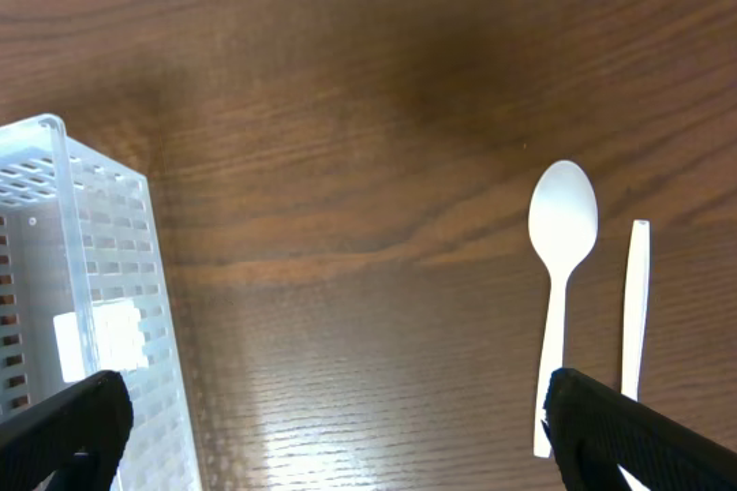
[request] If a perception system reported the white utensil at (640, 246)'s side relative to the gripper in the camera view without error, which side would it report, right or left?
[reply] right
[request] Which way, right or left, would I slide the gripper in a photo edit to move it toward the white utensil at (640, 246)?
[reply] right
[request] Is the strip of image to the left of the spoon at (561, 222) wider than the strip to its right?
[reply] yes
